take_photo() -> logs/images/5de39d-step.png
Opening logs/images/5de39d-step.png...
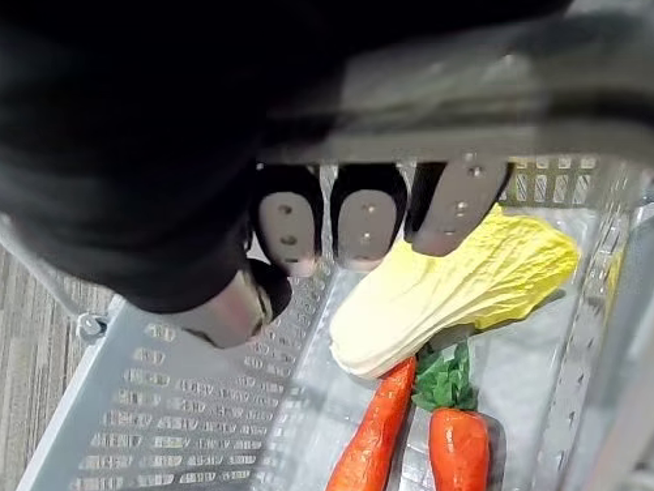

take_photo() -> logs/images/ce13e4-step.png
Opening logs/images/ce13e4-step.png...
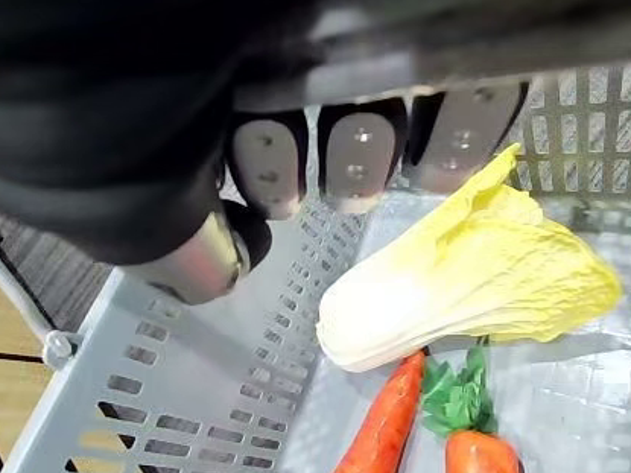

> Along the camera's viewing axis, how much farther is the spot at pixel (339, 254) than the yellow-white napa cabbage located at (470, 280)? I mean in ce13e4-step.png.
99mm
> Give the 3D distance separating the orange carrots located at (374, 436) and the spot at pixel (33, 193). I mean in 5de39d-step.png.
295mm
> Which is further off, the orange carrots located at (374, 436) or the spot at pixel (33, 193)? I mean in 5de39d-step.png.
The orange carrots located at (374, 436)
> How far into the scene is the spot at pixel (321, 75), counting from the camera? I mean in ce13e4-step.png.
68mm
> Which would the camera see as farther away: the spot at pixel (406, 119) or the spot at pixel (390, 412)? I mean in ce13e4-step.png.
The spot at pixel (390, 412)
